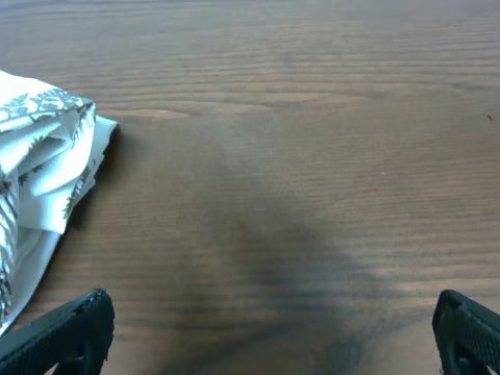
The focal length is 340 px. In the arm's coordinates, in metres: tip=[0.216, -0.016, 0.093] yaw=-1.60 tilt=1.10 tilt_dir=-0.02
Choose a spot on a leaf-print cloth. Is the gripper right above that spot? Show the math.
Leaf-print cloth: pixel (21, 134)
Going straight down, the gripper lands at: (270, 368)
Error right in the picture ~ -0.118 m
Error up in the picture ~ 0.086 m
Picture right, in the arm's axes = (cos(yaw), sin(yaw)) = (cos(-1.60), sin(-1.60)) = (-0.029, -1.000)
Picture up, in the arm's axes = (-sin(yaw), cos(yaw)) = (1.000, -0.029)
Move = error right * picture right + error up * picture up = -0.118 * (-0.029, -1.000) + 0.086 * (1.000, -0.029) = (0.089, 0.116) m
Target = tip + move = (0.216, -0.016) + (0.089, 0.116) = (0.305, 0.100) m
Distance to move = sqrt(0.089**2 + 0.116**2) = 0.146 m
Lined up (within 0.02 m)? 0.146 >= 0.02, so no
